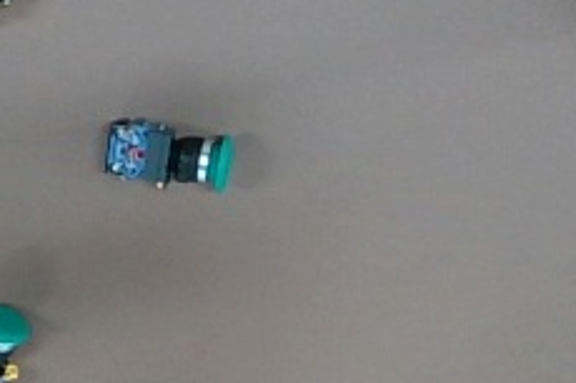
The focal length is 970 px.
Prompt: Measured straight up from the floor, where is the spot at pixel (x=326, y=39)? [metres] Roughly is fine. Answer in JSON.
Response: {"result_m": 0.00}

